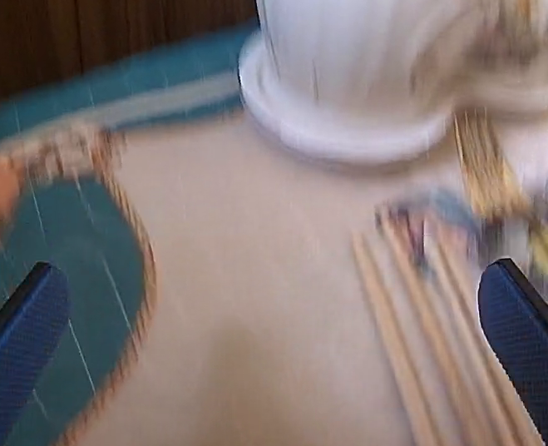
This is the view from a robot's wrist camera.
Which is farther from the spot the photo was taken from, point (320, 443) or point (12, 88)?
A: point (12, 88)
B: point (320, 443)
A: point (12, 88)
Determine the additional camera distance of point (463, 138) over point (267, 279).
A: 1.3 cm
B: 2.6 cm
C: 5.2 cm
C: 5.2 cm
point (230, 12) further than 30 cm from cam
A: No
B: Yes
B: Yes
Give the depth of point (312, 102) relative to the camera.
A: 20.1 cm
B: 2.4 cm
C: 4.9 cm
D: 9.9 cm
A: 20.1 cm
how far point (320, 443) from point (267, 279)
A: 12.6 cm
B: 6.3 cm
C: 4.5 cm
D: 8.9 cm
B: 6.3 cm
Need depth of point (404, 106) from the camera.
A: 19.5 cm
B: 38.8 cm
A: 19.5 cm
Tell me how far it is between point (312, 102) and point (230, 12).
A: 33.0 cm
B: 19.0 cm
A: 33.0 cm
